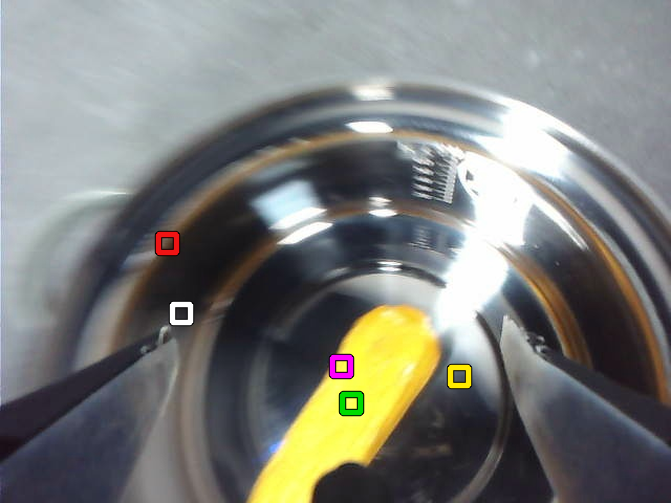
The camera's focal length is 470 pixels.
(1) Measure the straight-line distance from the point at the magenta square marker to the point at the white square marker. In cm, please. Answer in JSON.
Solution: {"value_cm": 8}
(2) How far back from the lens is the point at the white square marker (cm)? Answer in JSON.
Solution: {"value_cm": 21}
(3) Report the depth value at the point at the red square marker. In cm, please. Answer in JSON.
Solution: {"value_cm": 20}
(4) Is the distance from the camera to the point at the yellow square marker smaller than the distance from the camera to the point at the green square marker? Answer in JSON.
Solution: {"value": false}
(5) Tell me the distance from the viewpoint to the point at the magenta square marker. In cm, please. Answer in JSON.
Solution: {"value_cm": 21}
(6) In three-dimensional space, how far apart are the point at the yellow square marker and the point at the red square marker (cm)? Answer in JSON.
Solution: {"value_cm": 15}
